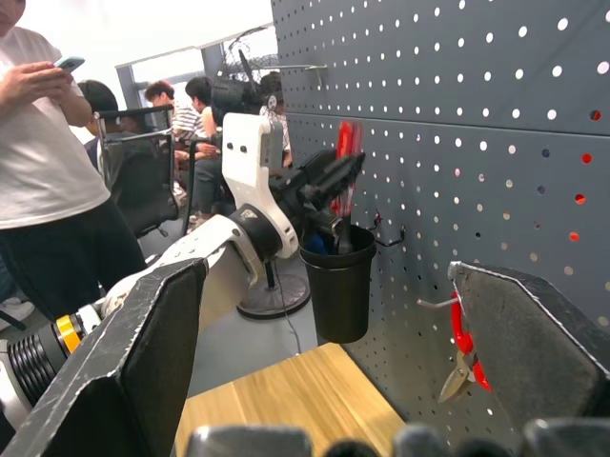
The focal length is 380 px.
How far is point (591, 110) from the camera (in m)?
0.203
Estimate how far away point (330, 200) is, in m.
0.356
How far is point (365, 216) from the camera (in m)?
0.455
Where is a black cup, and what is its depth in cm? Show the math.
Position in the image: (339, 278)
Opposite edges: (311, 292), (369, 280)
Size in the image = sqrt((369 - 311)^2 + (292 - 280)^2) = 59 px
Real size: about 6.3 cm
Depth = focal length * real size / size in the image = 380 * 6.3 / 59 = 40.6 cm
